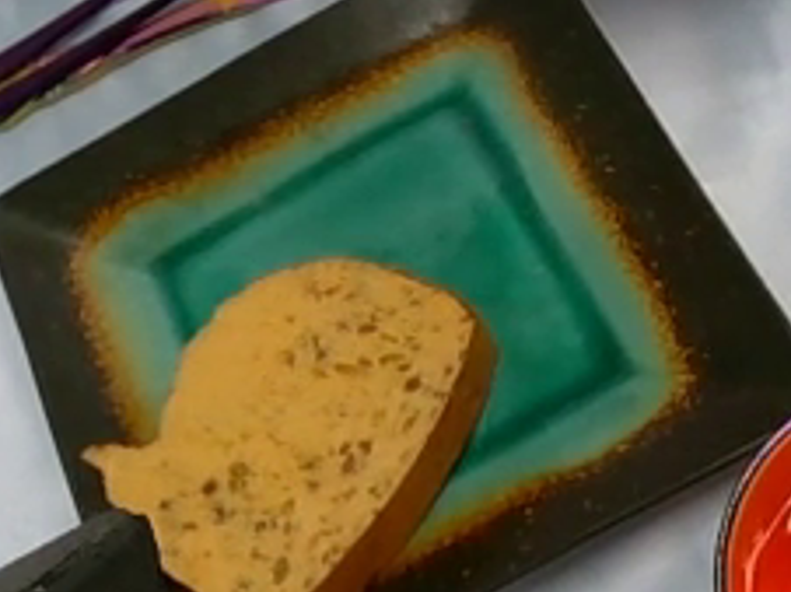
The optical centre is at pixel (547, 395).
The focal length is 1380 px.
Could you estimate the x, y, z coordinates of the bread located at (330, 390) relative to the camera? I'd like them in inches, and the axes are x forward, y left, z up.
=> (15.3, 2.4, 0.1)
